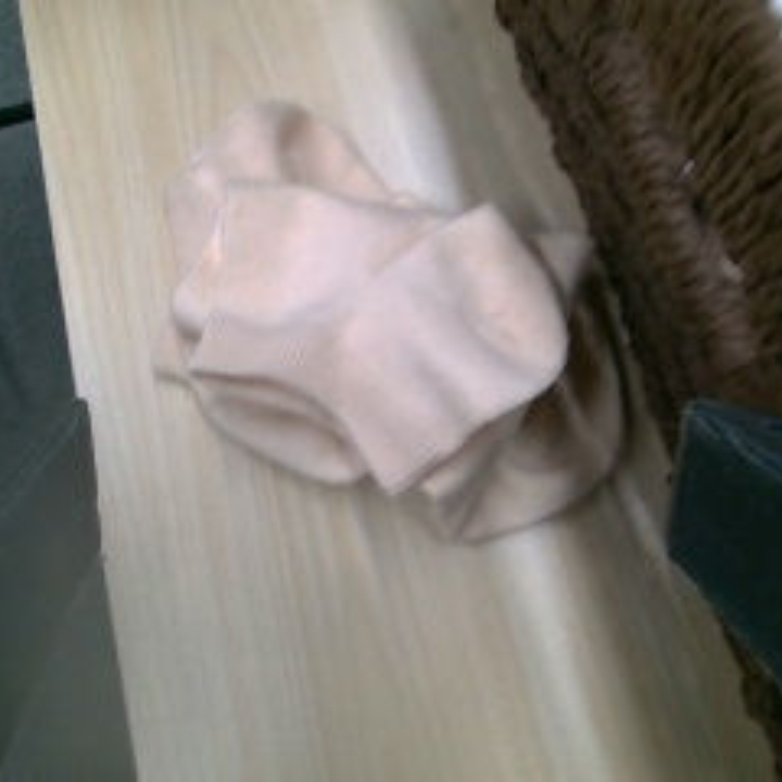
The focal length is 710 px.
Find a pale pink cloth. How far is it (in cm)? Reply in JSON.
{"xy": [363, 343], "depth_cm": 17.3}
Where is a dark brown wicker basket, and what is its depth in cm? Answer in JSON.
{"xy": [777, 311], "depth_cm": 10.1}
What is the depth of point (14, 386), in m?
0.32
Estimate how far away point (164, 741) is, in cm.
19.4
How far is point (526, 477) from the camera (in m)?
0.19
